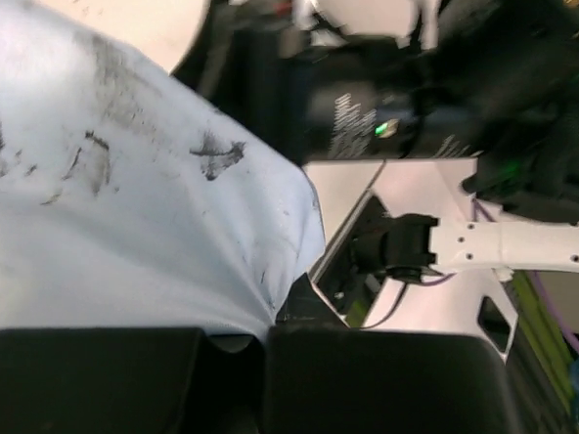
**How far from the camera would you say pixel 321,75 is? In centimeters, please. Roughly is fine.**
16cm.

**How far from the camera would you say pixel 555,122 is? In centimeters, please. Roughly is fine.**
18cm.

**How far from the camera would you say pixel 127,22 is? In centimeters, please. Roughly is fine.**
41cm.

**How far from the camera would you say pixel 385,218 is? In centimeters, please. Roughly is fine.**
65cm.

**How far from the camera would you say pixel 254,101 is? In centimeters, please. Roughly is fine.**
13cm.

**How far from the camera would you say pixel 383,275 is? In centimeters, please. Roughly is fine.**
63cm.

